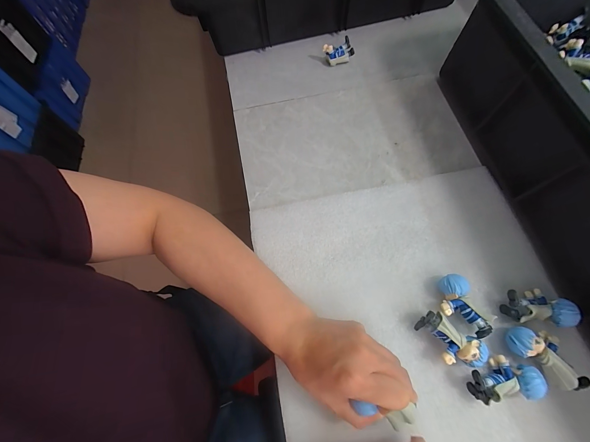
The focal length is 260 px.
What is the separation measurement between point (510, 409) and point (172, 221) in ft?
1.247

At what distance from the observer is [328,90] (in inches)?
15.95

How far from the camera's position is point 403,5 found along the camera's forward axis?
17.13 inches

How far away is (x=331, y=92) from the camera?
404 millimetres

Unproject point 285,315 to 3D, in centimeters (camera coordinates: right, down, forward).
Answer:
(-0.9, 9.0, 24.8)

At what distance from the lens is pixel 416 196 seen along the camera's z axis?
332 millimetres

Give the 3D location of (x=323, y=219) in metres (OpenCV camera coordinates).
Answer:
(0.035, -0.001, 0.324)

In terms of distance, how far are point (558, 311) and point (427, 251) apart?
0.128 metres

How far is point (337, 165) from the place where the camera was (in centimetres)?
35.6

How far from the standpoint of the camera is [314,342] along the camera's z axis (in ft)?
0.751

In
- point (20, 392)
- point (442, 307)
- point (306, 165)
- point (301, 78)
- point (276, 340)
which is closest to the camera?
point (20, 392)

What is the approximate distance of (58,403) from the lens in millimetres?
152

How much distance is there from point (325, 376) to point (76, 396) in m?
0.166

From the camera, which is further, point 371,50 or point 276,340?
point 371,50

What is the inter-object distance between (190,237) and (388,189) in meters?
0.243

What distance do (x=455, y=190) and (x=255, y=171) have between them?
261mm

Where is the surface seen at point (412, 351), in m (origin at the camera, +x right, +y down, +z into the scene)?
(0.122, 0.135, 0.271)

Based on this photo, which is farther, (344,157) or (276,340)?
(344,157)

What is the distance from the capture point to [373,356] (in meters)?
0.212

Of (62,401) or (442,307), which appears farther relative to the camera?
(442,307)

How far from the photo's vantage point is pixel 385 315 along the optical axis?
28.2cm

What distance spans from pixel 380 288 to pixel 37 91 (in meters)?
1.740

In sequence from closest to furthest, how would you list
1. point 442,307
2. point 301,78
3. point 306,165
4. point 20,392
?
point 20,392
point 442,307
point 306,165
point 301,78
